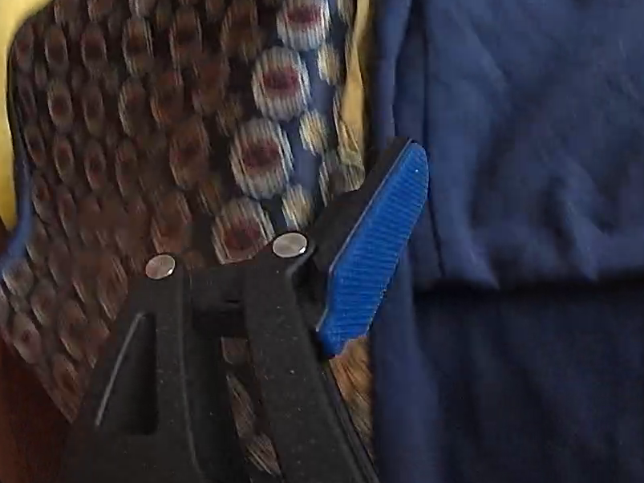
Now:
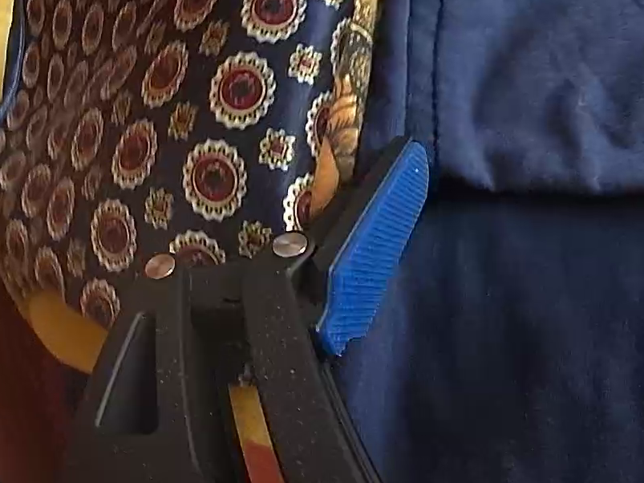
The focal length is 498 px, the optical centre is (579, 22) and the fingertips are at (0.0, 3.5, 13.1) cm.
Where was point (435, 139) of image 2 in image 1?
[437, 246]
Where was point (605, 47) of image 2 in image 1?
[586, 136]
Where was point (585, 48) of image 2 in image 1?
[566, 139]
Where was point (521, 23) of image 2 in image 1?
[503, 121]
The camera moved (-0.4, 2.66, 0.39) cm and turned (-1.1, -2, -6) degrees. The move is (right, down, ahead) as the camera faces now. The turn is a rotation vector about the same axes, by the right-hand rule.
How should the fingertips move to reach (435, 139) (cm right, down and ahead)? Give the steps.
Match in image 1: (437, 246)
Lens distortion: too large to triangulate
Depth by eye ≈ 13.1 cm
Right of the camera ≈ -4.0 cm
Down from the camera ≈ 3.2 cm
From the fingertips = (right, down, depth) − fingertips = (-4.0, 3.2, 13.1) − (0.0, 3.5, 13.1) = (-4.0, -0.3, 0.0) cm
Is that point where the fingertips would close? maybe
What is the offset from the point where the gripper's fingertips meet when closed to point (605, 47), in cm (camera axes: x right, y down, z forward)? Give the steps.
Match in image 1: (586, 136)
Lens distortion: small
Corrected for the turn = (586, 136) rotated by (1.1, 2, 6) degrees = (592, 127)
Shift in y = 127 − 47 = 80 px
Pixels from centre = 127 − 22 = 105 px
Depth = (focal length × move down − pixels from centre × move ahead) ÷ shift = (498 × 2.66 − 105 × 0.39) ÷ 80 = (1324.68 − 40.95) ÷ 80 = 1283.73 ÷ 80 = 16.0 cm
Right of the camera = (x − centre x) × depth ÷ focal length = (605 − 579) × 16.0 ÷ 498 = 0.8 cm
Down from the camera = (y − centre y) × depth ÷ focal length = (47 − 22) × 16.0 ÷ 498 = 0.8 cm
From the fingertips = (right, down, depth) − fingertips = (0.8, 0.8, 16.0) − (0.0, 3.5, 13.1) = (0.8, -2.7, 2.9) cm
Is that point where the fingertips would close? no
